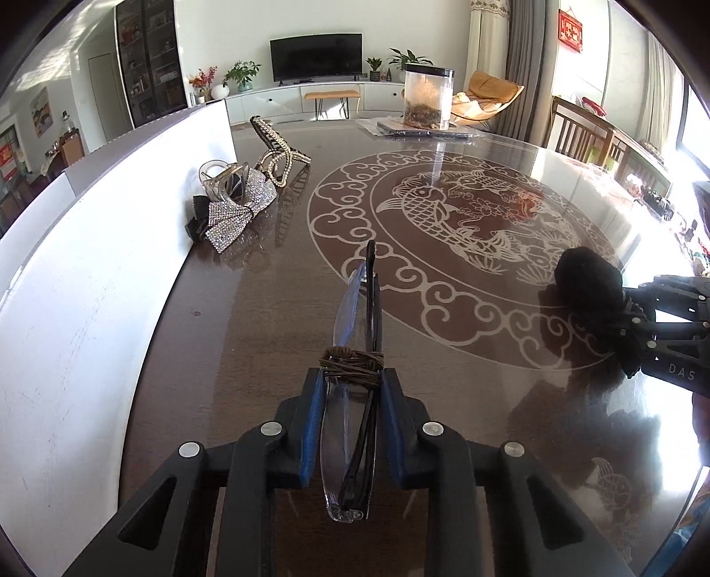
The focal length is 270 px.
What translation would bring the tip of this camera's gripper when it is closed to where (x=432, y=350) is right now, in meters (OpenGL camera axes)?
(0.046, 0.011, -0.011)

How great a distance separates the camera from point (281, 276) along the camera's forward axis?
177 millimetres

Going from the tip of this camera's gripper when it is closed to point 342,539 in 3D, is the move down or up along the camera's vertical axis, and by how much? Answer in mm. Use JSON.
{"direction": "down", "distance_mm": 63}

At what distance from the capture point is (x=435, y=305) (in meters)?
0.160

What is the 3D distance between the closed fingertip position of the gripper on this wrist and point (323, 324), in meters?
0.036

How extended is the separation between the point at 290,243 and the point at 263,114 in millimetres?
2819

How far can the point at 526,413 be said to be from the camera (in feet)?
0.377

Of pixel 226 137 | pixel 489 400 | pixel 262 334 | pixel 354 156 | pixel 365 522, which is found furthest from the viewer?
pixel 354 156

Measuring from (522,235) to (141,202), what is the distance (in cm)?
30.3

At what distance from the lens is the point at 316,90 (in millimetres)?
1995

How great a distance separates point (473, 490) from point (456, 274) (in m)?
0.150

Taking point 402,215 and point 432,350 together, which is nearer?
point 432,350

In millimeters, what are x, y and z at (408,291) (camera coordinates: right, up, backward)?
(37, 10, -167)

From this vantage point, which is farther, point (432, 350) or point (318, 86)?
point (318, 86)

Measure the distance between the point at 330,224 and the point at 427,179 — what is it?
0.448 feet

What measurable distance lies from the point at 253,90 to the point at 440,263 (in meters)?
2.960

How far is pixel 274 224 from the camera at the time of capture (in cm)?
21.4

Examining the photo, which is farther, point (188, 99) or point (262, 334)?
point (188, 99)

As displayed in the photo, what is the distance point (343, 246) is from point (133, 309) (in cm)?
14.9

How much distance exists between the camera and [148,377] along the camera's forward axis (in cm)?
12.9

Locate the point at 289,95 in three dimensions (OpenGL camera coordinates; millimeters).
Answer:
(-569, 2049, -2015)

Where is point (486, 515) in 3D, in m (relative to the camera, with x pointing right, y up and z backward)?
(0.062, -0.094, -0.084)

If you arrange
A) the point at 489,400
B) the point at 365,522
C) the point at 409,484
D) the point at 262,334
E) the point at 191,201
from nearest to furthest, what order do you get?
the point at 409,484 → the point at 365,522 → the point at 489,400 → the point at 262,334 → the point at 191,201

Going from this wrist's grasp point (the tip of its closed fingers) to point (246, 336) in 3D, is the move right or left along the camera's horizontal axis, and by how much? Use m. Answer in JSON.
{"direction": "left", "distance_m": 0.057}

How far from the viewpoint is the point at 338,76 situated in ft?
6.545

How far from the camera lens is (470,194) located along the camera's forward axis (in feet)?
0.821

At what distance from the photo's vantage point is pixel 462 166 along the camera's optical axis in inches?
11.89
